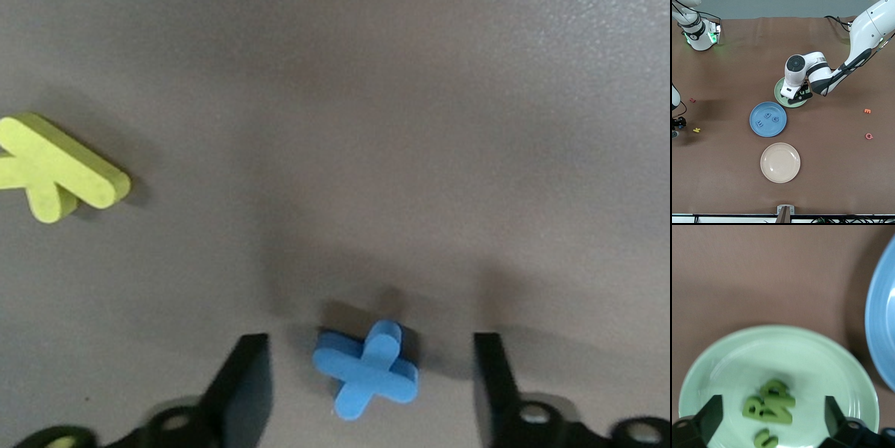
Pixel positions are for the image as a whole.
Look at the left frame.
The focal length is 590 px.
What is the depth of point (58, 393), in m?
0.173
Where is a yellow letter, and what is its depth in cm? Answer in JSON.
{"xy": [49, 169], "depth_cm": 14.5}
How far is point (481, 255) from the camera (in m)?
0.154
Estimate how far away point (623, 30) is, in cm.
13.7
